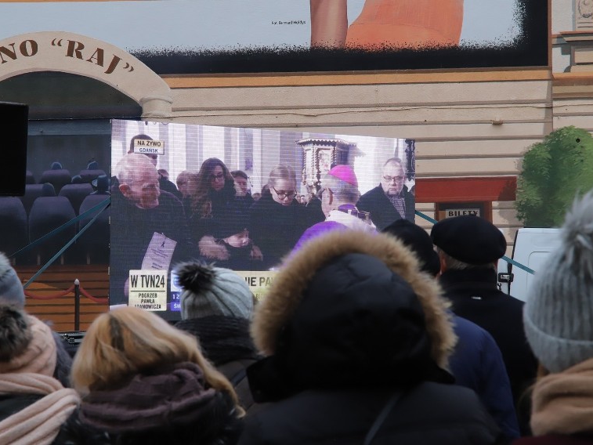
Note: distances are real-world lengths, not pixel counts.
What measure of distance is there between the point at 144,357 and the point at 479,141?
53.4 ft

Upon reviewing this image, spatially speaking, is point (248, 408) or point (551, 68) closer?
point (248, 408)

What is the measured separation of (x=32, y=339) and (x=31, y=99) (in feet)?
53.4

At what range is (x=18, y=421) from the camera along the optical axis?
8.87 feet

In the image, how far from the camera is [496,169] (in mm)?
17837

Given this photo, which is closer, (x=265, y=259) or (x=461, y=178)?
(x=265, y=259)

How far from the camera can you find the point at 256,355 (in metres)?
3.14

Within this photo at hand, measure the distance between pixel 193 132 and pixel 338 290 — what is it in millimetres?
6931

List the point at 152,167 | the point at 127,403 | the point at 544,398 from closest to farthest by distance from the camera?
the point at 544,398 → the point at 127,403 → the point at 152,167

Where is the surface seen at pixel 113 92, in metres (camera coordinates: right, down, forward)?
(-3.74, -2.66, 17.87)

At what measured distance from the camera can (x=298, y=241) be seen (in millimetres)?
8688

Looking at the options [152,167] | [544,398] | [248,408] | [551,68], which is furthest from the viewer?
[551,68]

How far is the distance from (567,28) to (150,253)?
12.4m

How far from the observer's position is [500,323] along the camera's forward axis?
370 centimetres

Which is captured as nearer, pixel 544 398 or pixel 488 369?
pixel 544 398

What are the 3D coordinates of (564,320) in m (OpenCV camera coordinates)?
(0.51, 0.19, 1.68)

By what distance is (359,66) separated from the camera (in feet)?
59.1

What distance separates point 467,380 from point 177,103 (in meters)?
15.5

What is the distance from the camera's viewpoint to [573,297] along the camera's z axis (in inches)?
65.7

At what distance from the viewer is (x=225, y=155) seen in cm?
865

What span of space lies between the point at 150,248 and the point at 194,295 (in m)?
5.09

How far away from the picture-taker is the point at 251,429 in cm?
185

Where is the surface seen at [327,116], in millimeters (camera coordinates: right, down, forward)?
(630, -2191, 18001)
